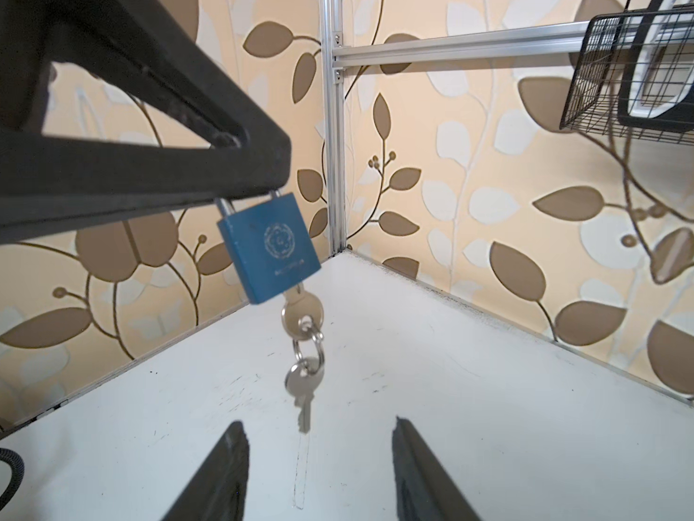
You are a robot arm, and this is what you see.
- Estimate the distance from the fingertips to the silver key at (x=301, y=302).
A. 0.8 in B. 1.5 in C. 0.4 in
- B
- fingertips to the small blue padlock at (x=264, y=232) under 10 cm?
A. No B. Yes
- B
